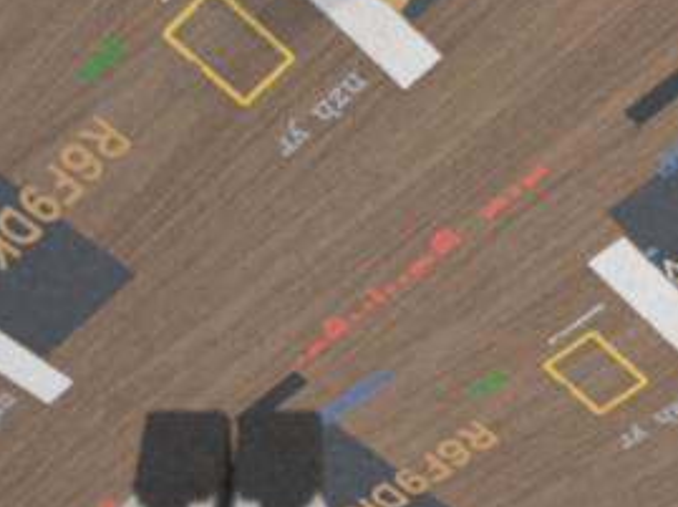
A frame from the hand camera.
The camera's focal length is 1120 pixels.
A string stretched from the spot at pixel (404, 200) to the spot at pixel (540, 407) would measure 4.3 in.
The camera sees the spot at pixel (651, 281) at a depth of 16.0 in.
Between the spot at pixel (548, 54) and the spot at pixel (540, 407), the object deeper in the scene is the spot at pixel (540, 407).
